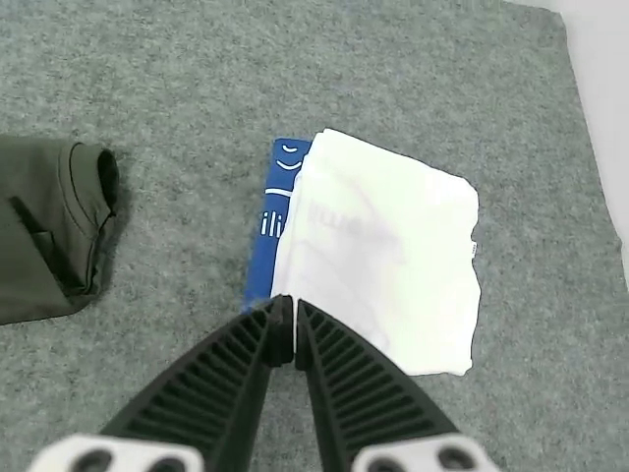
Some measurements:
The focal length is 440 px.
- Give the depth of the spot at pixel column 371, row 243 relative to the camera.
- ~31.8 cm
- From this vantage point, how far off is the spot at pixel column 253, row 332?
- ~12.2 cm
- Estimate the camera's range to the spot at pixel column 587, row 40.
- ~53.4 cm
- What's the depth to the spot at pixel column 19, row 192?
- ~29.9 cm
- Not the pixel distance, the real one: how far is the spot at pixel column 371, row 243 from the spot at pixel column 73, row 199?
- ~21.0 cm
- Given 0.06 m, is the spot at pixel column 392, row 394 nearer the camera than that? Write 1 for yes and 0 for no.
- 0
